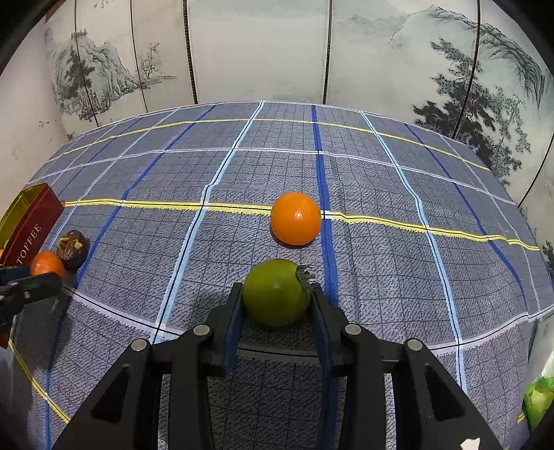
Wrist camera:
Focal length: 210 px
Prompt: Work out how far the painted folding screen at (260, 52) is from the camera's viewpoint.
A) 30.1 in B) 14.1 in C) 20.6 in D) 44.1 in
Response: C

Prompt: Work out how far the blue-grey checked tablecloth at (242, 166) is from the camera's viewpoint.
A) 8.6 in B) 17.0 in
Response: A

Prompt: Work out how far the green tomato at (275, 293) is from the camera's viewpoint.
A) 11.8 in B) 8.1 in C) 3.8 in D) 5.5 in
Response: C

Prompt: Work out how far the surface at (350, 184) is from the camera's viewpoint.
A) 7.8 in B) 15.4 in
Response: A

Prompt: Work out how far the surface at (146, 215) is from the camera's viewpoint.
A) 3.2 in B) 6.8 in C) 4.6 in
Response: B

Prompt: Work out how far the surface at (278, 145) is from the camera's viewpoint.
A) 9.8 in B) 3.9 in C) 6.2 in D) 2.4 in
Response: A

